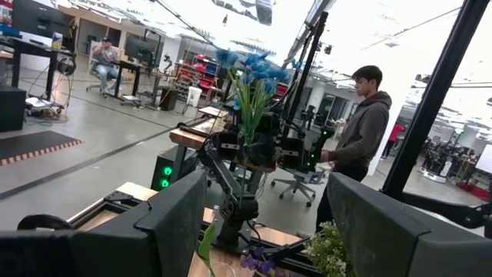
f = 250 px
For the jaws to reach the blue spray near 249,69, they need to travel 8 mm to the left, 18 mm up and 433 mm forward.
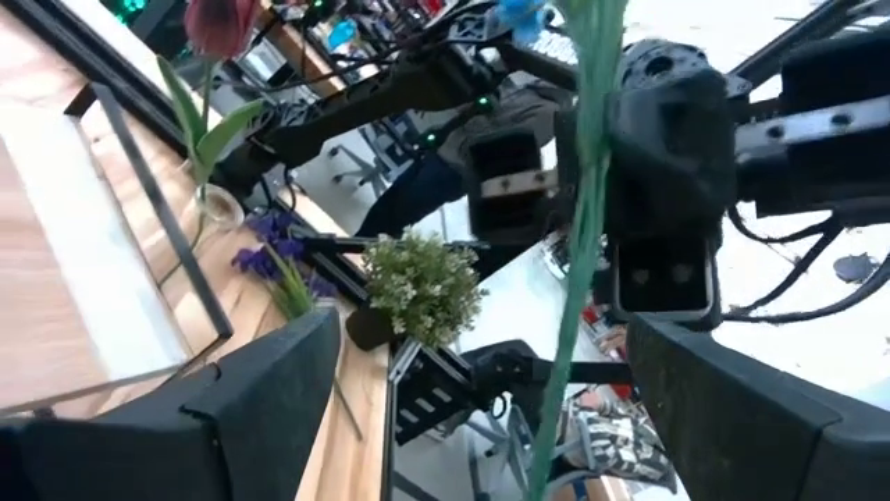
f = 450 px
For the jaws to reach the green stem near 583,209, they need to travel 31 mm to the right, 21 mm up and 38 mm forward.
